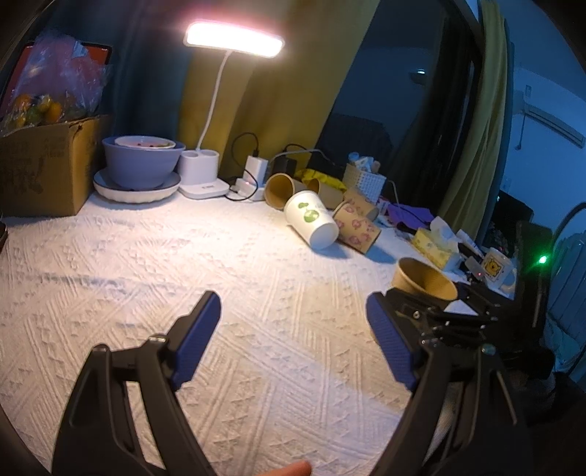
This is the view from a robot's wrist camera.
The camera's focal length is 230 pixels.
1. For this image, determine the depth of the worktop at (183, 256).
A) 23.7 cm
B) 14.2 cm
A
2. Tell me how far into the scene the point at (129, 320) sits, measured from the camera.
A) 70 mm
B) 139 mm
B
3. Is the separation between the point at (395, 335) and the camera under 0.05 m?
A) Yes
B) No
B
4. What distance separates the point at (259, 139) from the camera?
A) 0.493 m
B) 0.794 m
A
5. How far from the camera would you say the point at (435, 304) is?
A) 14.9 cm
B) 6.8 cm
A
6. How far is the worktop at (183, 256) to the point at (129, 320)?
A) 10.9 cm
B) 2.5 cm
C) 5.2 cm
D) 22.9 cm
A
